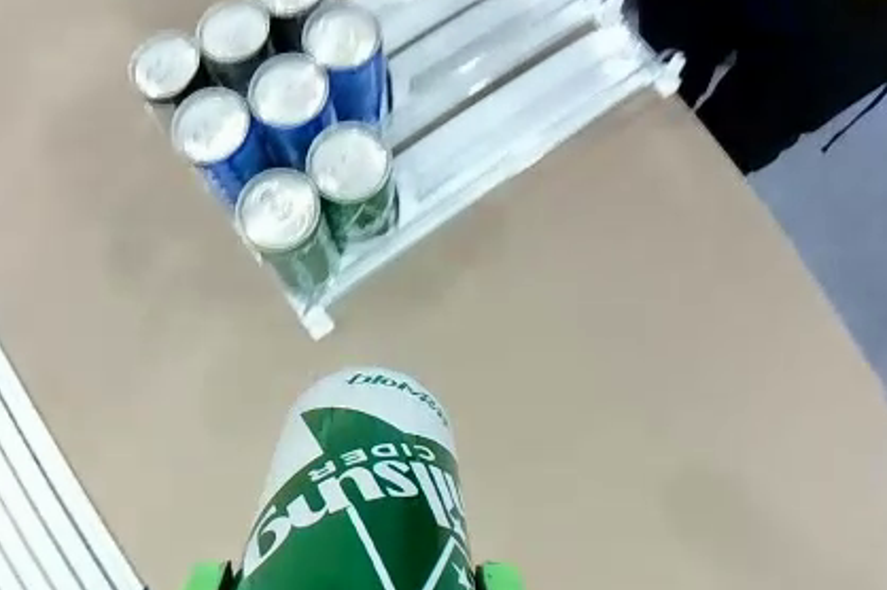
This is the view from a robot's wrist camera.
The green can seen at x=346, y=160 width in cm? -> 4.5cm
